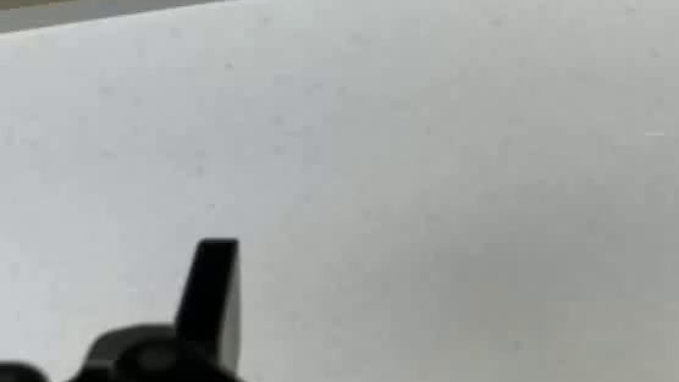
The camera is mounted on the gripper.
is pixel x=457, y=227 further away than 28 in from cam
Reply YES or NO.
NO.
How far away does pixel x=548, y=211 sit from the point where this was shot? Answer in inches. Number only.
15.8
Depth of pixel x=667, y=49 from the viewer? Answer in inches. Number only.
15.0
